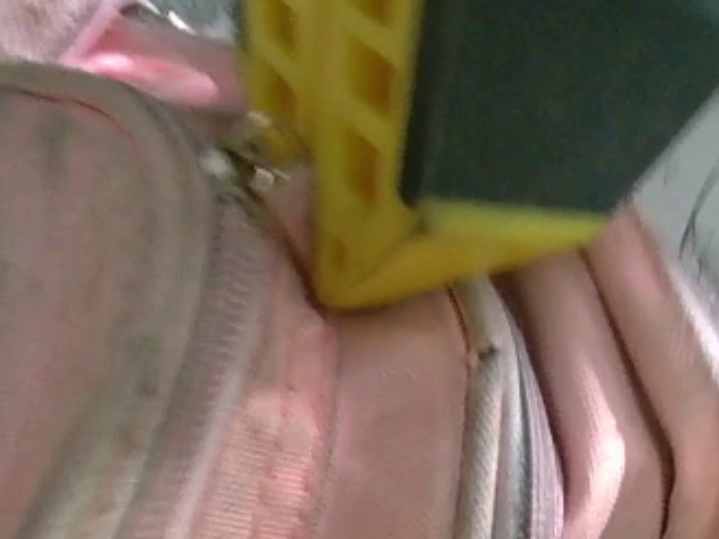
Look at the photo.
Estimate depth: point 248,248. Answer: ~119 mm.
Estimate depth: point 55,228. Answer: ~130 mm.
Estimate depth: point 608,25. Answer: ~91 mm.
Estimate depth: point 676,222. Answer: ~219 mm.
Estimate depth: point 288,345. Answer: ~118 mm.
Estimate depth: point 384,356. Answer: ~120 mm.
